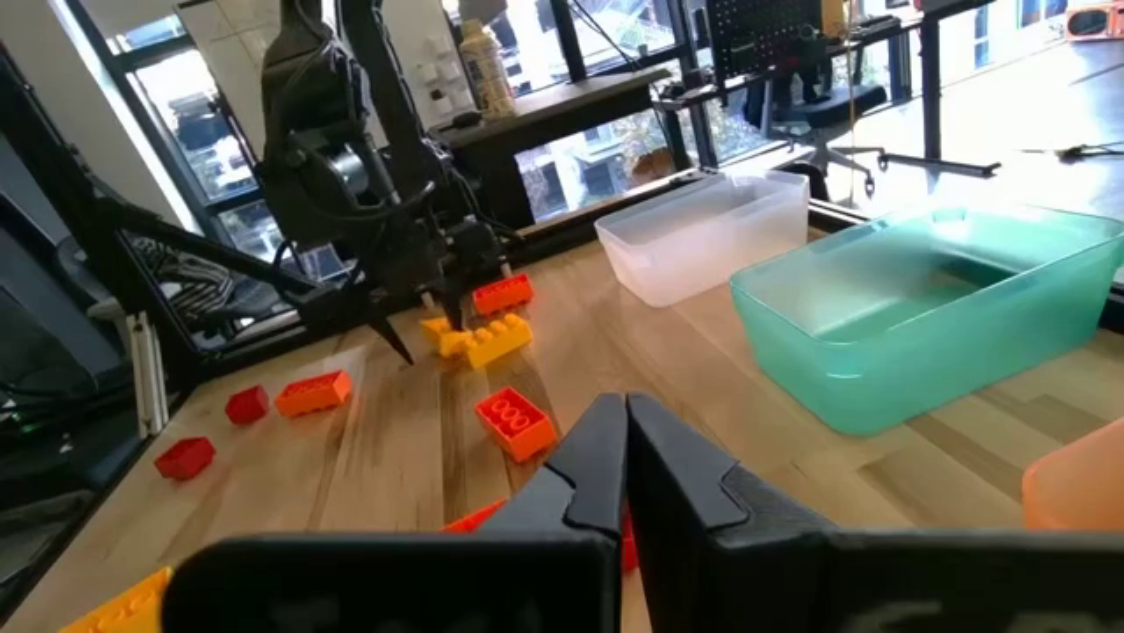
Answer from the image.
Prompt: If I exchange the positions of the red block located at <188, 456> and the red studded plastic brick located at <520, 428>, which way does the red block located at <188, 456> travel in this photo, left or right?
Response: right

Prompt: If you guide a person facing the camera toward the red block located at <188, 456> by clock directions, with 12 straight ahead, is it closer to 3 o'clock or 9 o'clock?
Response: 3 o'clock

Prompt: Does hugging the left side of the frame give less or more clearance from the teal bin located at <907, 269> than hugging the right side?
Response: more

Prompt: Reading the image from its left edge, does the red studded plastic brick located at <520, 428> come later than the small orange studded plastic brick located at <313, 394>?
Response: yes

